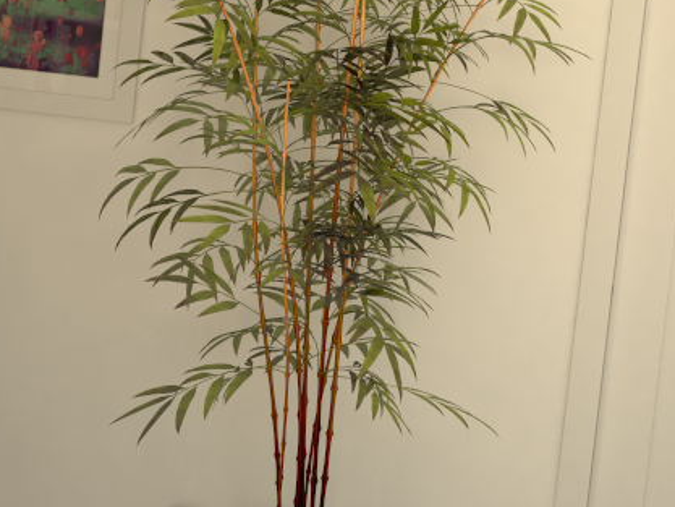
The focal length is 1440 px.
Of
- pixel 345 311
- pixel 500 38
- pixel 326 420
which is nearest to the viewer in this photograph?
pixel 500 38

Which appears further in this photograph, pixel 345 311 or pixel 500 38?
pixel 345 311

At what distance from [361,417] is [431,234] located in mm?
551

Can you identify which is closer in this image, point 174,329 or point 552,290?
point 552,290

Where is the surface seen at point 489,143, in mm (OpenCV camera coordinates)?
(313, -227, 2944)

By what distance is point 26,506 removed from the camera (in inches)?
128

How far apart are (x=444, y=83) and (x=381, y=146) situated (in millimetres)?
227

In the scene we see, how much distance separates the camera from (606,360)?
2.94 m

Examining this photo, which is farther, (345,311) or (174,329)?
(174,329)

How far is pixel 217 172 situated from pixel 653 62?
0.95 meters

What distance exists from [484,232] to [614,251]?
0.27 meters

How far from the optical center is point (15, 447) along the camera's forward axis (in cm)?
325

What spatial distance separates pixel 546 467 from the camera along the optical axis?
2.95 metres

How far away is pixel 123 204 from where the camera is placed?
3.15 meters

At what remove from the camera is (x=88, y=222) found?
125 inches

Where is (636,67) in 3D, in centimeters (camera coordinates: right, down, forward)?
(60, -38, 285)

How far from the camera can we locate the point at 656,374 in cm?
291

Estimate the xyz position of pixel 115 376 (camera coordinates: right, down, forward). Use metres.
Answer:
(-0.47, 0.26, 3.18)

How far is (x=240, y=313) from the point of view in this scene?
3.10 metres

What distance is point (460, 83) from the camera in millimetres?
2950

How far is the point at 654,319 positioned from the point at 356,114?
30.9 inches

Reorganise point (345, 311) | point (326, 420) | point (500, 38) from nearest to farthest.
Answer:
point (500, 38) → point (345, 311) → point (326, 420)

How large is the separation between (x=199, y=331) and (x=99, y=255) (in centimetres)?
27
